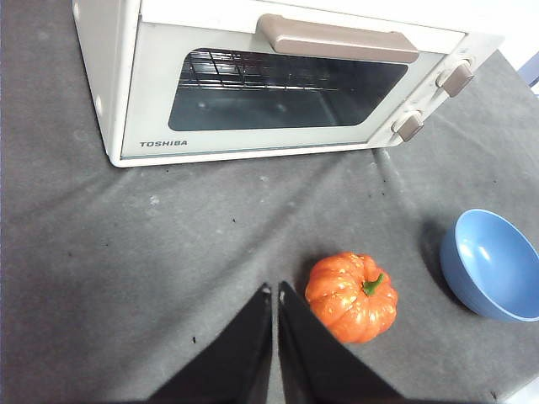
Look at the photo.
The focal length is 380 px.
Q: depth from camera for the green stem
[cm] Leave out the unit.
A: 34.3
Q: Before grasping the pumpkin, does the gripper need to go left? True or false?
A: False.
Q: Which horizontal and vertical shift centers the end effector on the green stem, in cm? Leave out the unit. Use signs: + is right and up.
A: [8.4, -11.9]
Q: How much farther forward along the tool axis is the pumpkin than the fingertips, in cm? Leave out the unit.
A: 16.3
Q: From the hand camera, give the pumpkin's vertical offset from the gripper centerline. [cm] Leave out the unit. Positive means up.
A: -11.6
